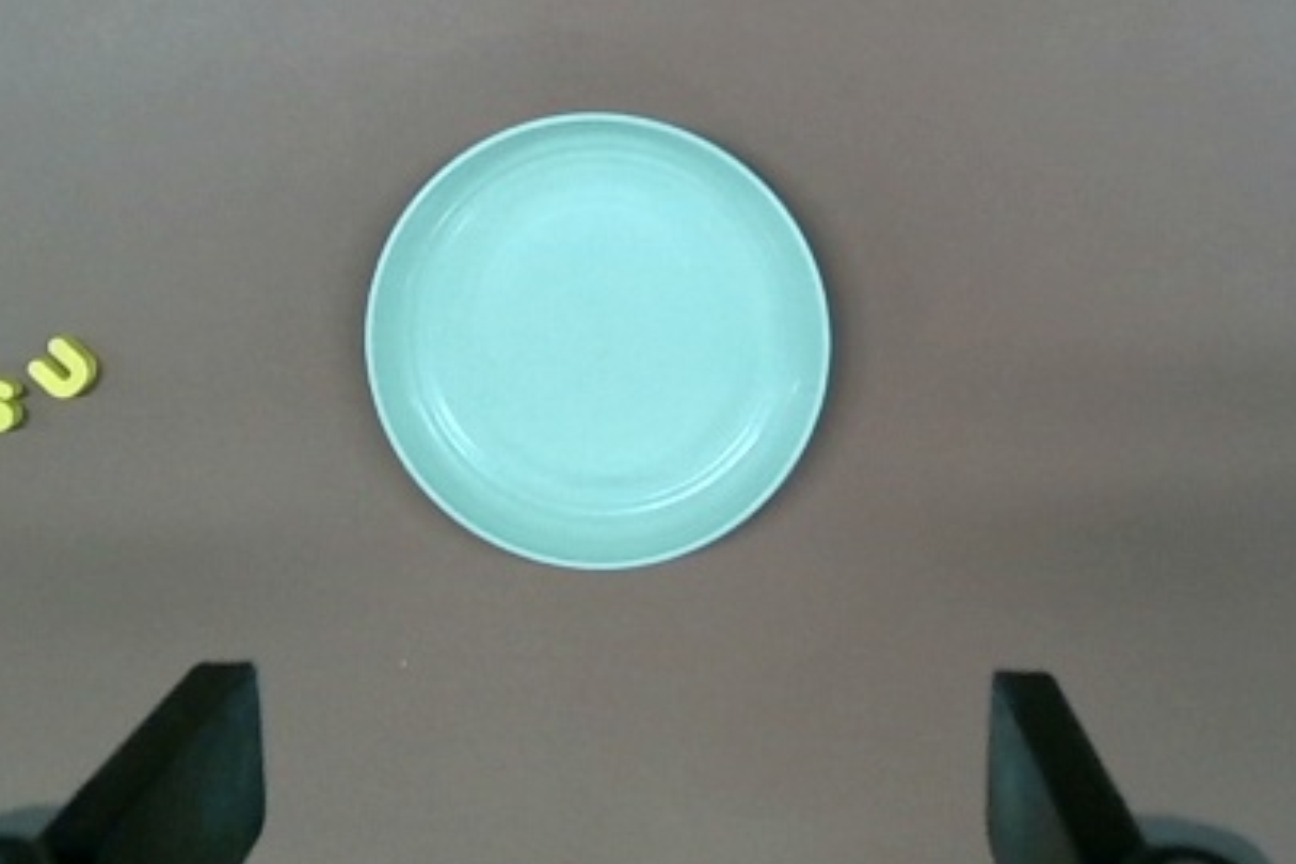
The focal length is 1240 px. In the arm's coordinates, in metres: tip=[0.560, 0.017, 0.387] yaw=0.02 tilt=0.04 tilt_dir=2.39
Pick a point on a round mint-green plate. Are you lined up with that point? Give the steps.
Round mint-green plate: pixel (600, 324)
Where the gripper would land: (709, 305)
Gap right in the image ≈ -0.049 m
Gap up in the image ≈ -0.009 m
Image right, in the arm's axes = (cos(yaw), sin(yaw)) = (cos(0.02), sin(0.02)) = (1.000, 0.020)
Image up, in the arm's axes = (-sin(yaw), cos(yaw)) = (-0.020, 1.000)
Move = gap right × image right + gap up × image up = -0.049 × (1.000, 0.020) + (-0.009) × (-0.020, 1.000) = (-0.049, -0.010) m
New position = tip + move = (0.560, 0.017) + (-0.049, -0.010) = (0.511, 0.007) m
Distance to move = √((-0.049)² + (-0.010)²) = 0.050 m
Lined up (within 0.02 m)? 0.050 ≥ 0.02, so no
